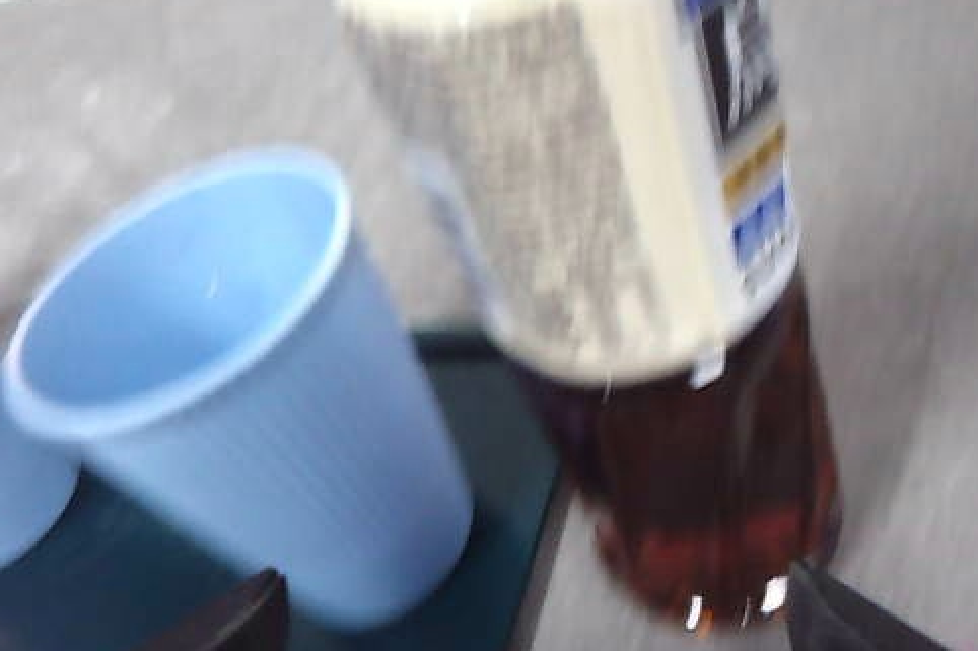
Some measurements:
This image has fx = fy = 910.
(1) What length does the cup seen at (205, 329) have? Tell me briefly.
Solution: The longest visible dimension of the cup seen at (205, 329) is 4.6 inches.
(2) How wide does the hand have to open to take the cup seen at (205, 329)? Tell me briefly.
Solution: To grasp the cup seen at (205, 329), the gripper must open about 3.1 inches.
(3) Work out how far the bottle seen at (563, 49) is from the camera's viewpoint. Tell me briefly.
Solution: The depth of the bottle seen at (563, 49) is 4.4 inches.
